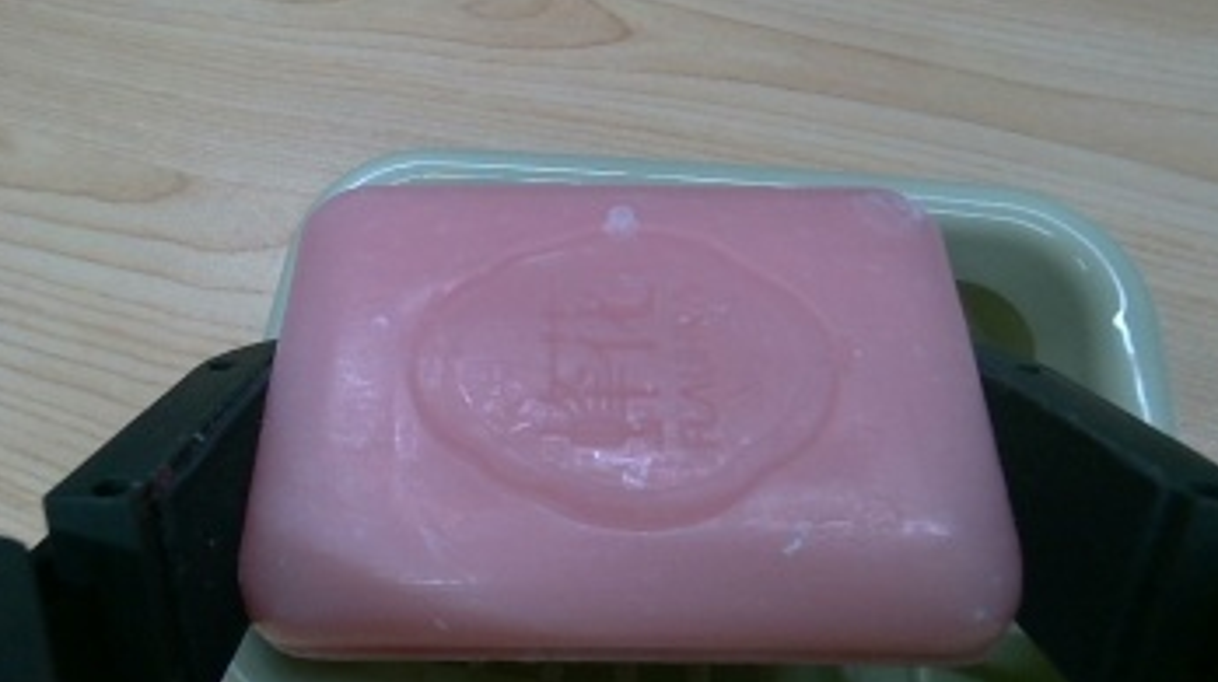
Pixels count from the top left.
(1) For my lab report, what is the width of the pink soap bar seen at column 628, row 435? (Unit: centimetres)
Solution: 4.8
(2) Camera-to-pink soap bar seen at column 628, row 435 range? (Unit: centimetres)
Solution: 7.2
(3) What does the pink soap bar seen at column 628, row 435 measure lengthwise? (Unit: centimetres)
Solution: 7.2
